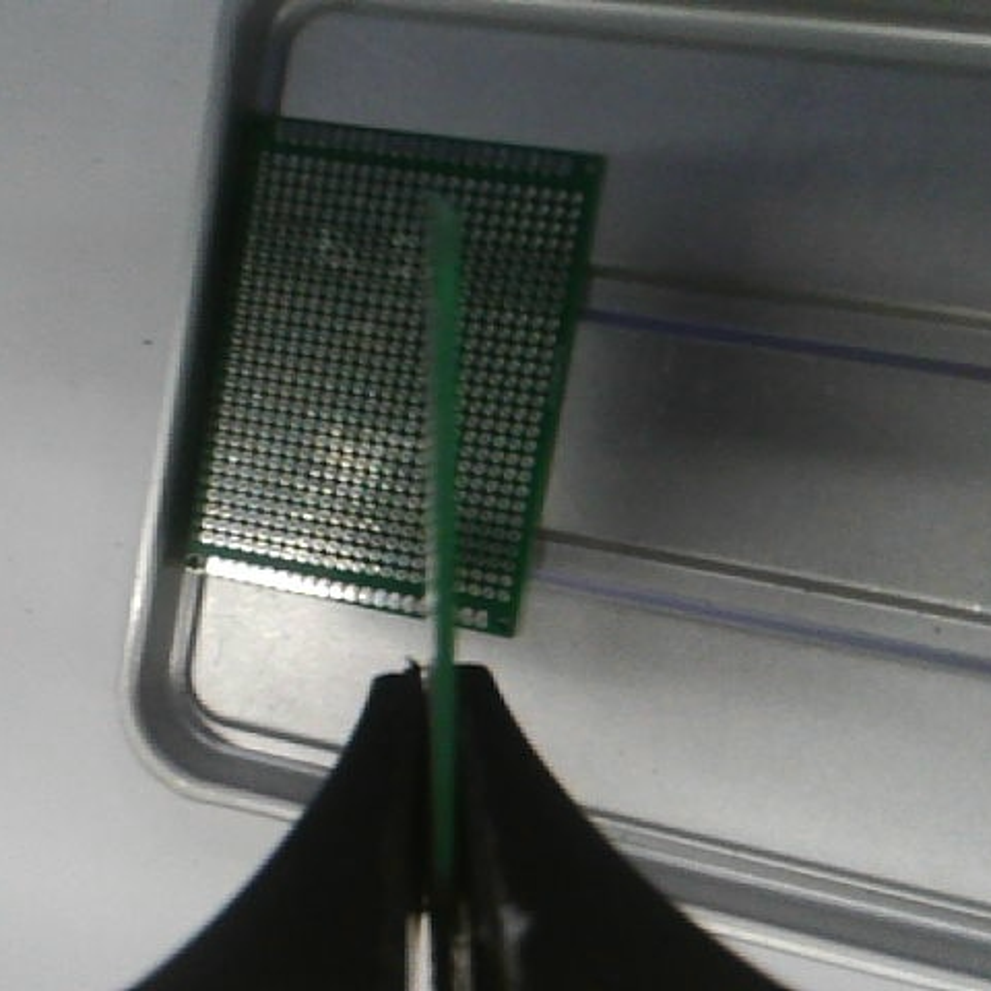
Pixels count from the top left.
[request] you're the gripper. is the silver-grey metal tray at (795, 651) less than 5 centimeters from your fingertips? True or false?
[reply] false
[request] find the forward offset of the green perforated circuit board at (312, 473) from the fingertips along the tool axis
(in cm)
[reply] Roughly 7.0 centimeters ahead of the tips.
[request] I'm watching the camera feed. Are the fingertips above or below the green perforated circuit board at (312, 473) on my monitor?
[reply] The fingertips appear below the green perforated circuit board at (312, 473) in the 2D image.
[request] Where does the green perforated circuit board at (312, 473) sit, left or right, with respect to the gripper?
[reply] That's left.
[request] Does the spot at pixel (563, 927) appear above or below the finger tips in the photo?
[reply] The spot at pixel (563, 927) appears below the finger tips in the photo.
